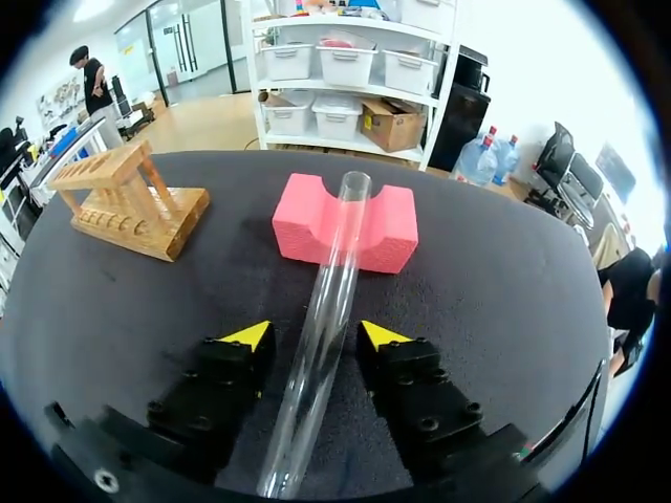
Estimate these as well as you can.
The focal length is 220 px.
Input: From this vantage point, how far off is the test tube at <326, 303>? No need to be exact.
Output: 4 in
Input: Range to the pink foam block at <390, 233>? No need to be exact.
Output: 4 in
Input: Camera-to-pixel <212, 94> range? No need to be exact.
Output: 109 in
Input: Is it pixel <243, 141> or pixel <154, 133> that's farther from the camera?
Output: pixel <154, 133>
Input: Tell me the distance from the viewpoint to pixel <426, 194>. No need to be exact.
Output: 8 in
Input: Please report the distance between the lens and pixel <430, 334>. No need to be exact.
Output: 5 in
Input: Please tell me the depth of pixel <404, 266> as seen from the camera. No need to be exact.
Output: 6 in
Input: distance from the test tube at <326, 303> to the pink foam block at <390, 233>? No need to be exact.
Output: 2 in
